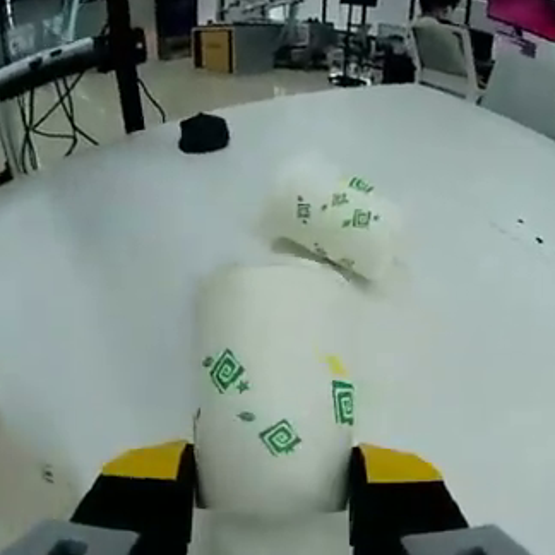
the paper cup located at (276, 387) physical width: 0.05 m
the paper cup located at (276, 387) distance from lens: 0.10 m
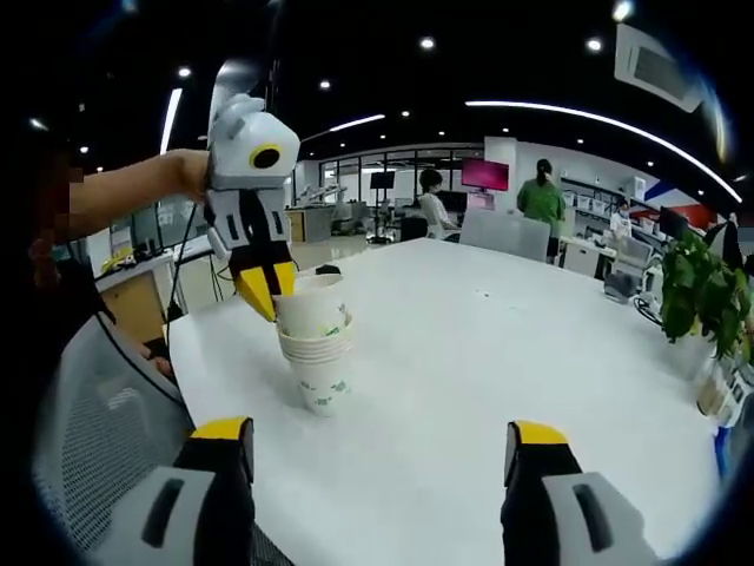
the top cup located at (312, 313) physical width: 0.06 m
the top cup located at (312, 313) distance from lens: 0.19 m
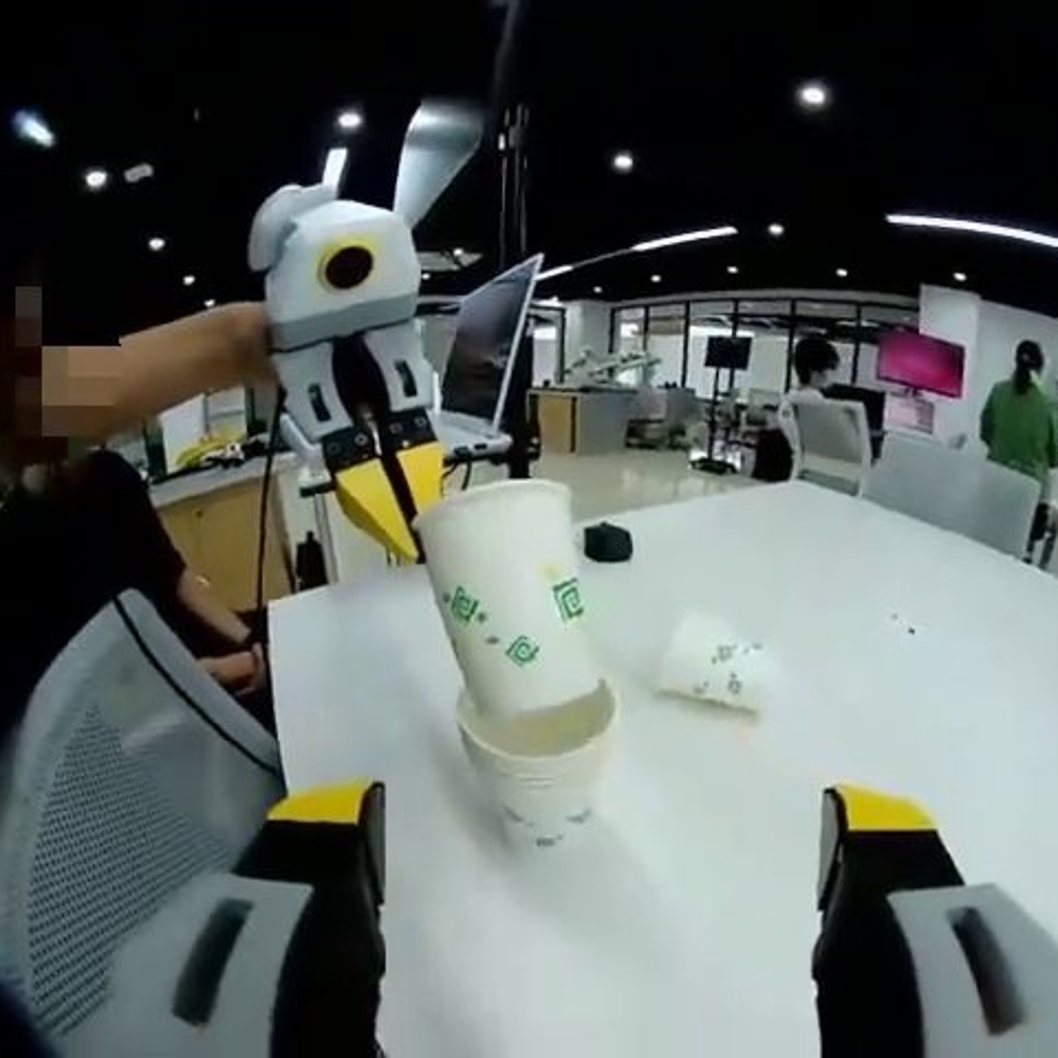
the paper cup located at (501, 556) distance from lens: 0.16 m
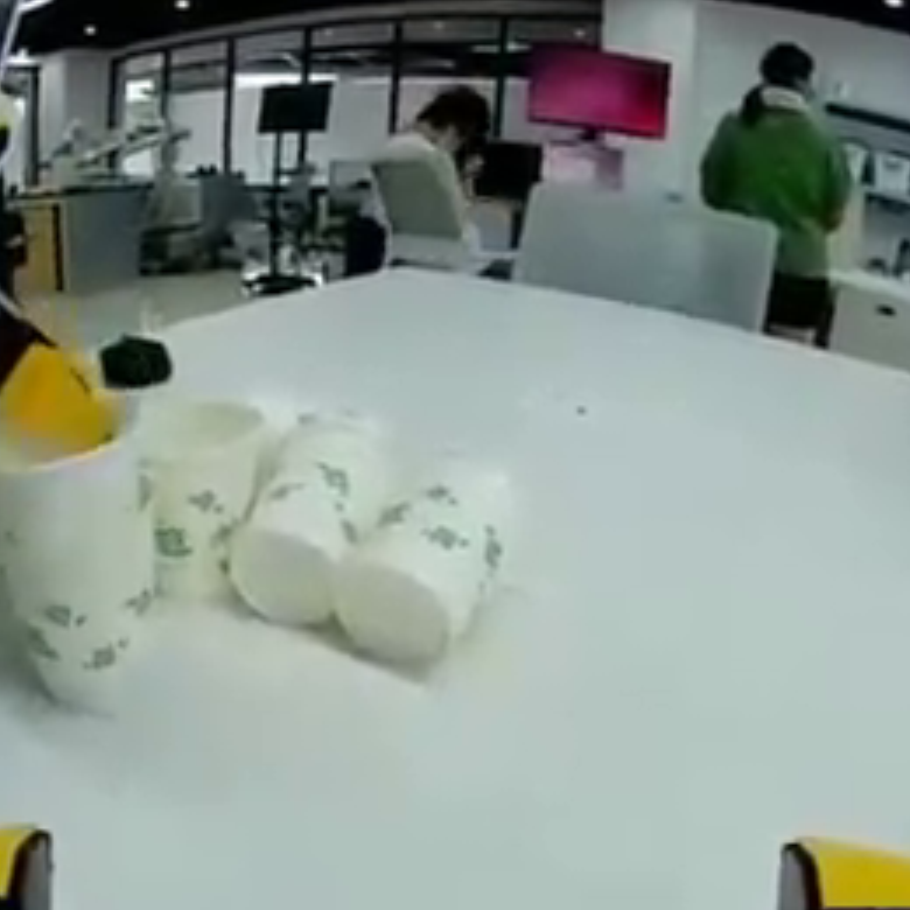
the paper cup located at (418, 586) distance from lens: 0.29 m
